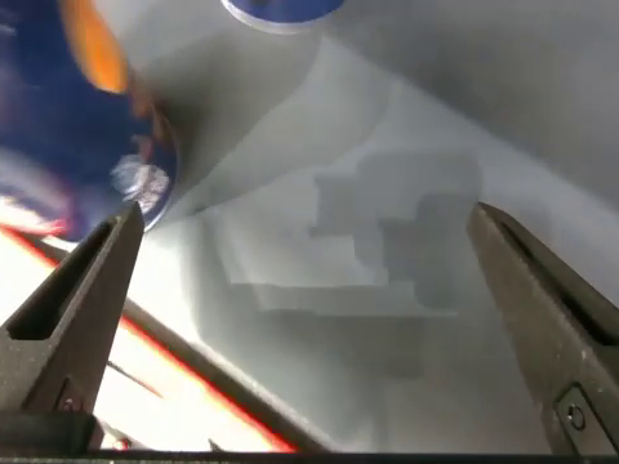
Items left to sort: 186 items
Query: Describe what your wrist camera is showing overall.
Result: My two dark gripper fingers are open above a smooth grey surface with shadows across it. A blurry dark blue object with orange and white markings is at the upper left, and part of another blue object shows at the top edge. A bright area with a red stripe runs along the lower left.
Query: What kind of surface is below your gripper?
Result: A smooth, plain grey surface
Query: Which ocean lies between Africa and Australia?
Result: The Indian Ocean
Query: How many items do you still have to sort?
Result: I still have 186 items to sort.
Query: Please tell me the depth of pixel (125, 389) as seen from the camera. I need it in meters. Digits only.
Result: 0.157
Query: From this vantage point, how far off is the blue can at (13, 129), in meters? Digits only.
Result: 0.089
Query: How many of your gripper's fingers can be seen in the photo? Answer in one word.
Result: Two
